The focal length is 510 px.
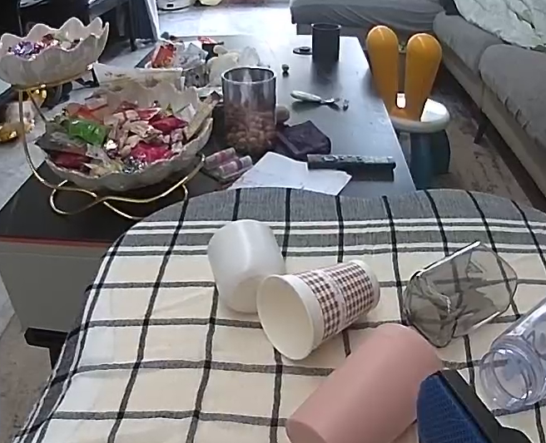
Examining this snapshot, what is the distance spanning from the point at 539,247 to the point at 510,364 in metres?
0.247

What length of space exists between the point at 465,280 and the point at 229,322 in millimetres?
237

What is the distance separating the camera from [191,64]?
115.7 centimetres

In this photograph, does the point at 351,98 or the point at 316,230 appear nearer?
the point at 316,230

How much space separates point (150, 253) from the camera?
0.539 metres

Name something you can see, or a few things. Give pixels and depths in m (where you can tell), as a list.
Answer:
- pink cup [359, 401]: 0.319 m
- plaid paper cup [317, 302]: 0.395 m
- dark coffee table [346, 115]: 1.096 m
- clear plastic bottle-cup [542, 347]
- smoky glass cup [459, 302]
- white cup [245, 258]: 0.448 m

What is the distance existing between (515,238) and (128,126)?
0.591 m

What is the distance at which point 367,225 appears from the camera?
0.582 m

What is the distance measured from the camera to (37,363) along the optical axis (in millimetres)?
990

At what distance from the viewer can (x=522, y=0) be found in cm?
185.4

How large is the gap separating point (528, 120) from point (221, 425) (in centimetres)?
131.2

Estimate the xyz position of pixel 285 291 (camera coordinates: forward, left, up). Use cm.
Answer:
(40.5, -1.0, -5.5)

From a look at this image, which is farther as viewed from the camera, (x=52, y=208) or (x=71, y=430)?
(x=52, y=208)

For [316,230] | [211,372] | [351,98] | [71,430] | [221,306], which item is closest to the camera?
[71,430]

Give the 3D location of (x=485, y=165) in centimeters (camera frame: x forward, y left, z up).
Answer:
(174.9, -78.0, 20.2)

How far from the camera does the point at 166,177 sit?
2.383ft

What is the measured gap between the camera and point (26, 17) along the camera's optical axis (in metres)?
2.159

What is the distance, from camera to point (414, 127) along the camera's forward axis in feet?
4.772
